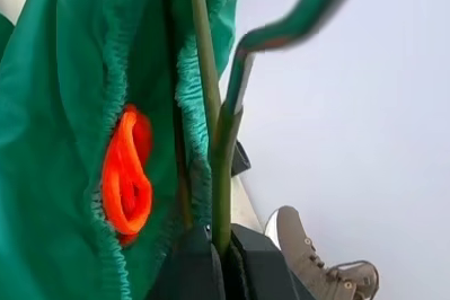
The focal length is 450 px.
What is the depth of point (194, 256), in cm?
7.8
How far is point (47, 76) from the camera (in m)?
0.20
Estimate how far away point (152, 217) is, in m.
0.14
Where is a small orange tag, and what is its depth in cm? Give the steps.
Position in the image: (125, 184)
Endpoints: (126, 105), (126, 244)
Span in pixels = 244 - 105 = 139 px
Actual span ≈ 4.4 cm
Distance from the camera = focal length * actual span / span in pixels = 450 * 4.4 / 139 = 14.2 cm
